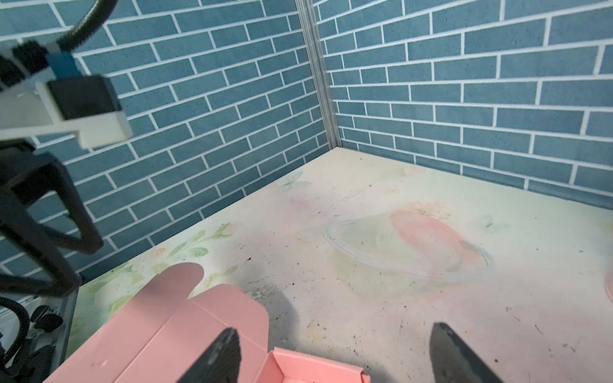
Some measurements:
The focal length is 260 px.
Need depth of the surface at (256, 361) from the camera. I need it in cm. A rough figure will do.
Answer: 28cm
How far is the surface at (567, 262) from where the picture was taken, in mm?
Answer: 306mm
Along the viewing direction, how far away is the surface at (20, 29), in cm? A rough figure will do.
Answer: 49cm
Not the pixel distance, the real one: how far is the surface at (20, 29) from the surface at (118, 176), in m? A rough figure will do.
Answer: 0.27m
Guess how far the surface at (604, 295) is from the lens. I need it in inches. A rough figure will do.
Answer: 10in
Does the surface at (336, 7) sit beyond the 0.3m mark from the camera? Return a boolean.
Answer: True
